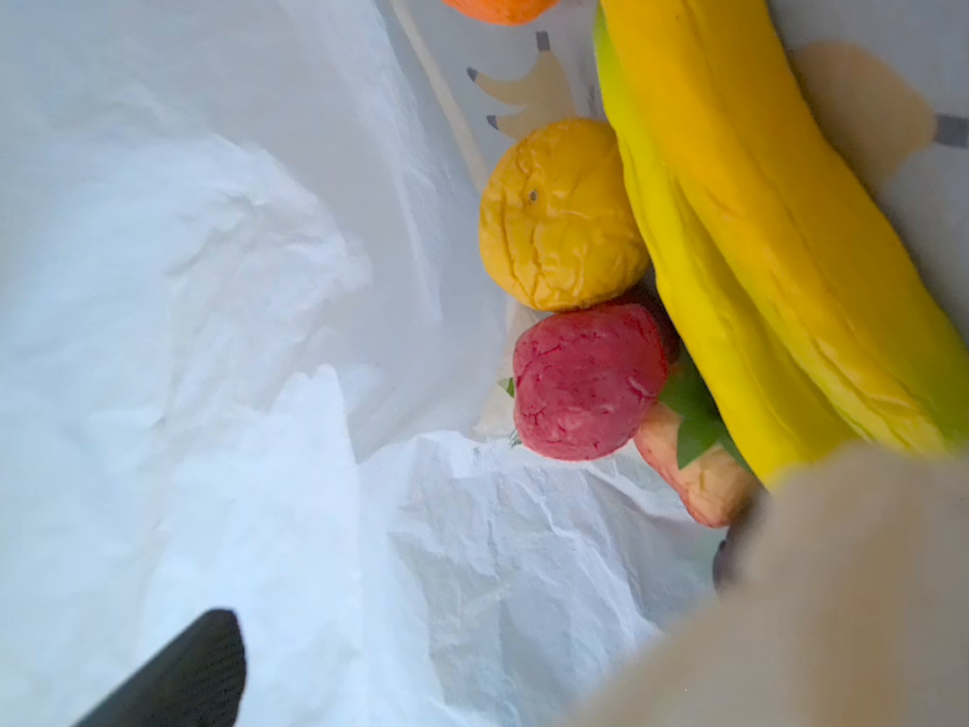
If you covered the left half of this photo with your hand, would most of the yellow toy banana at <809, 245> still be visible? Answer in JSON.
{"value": "yes"}
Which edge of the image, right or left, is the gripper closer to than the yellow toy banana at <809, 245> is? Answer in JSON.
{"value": "left"}
